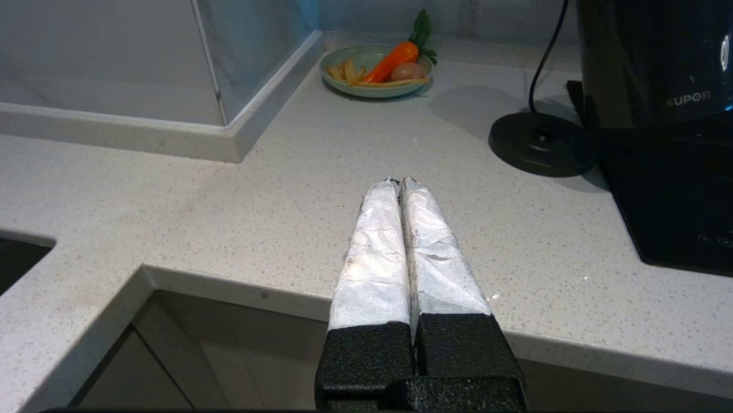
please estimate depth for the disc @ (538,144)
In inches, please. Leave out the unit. 19.8
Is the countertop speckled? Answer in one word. Yes
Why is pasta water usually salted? To season the pasta
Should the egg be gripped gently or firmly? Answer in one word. Gently
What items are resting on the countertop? A plate of food, a round black base with a cord, and black appliances
